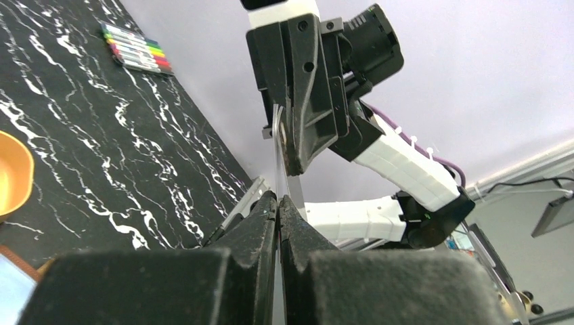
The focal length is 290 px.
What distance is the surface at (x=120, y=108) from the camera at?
Close to 20.3 in.

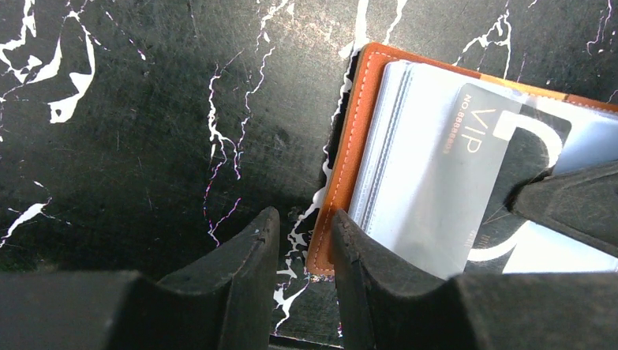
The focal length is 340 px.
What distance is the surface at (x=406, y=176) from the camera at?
Close to 5.6 in.

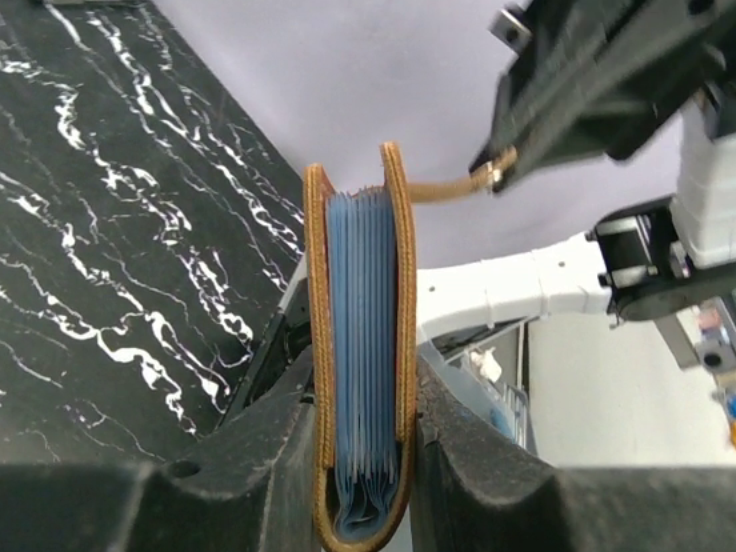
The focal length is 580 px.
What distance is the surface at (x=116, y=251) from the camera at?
Close to 19.9 in.

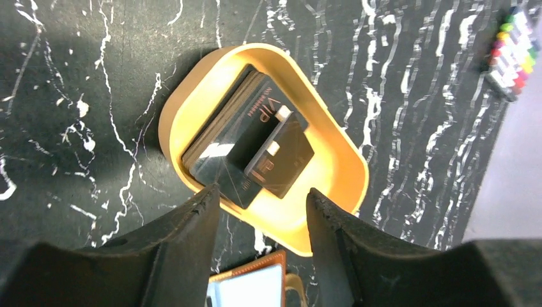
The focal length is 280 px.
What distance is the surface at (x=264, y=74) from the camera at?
Close to 7.5 in.

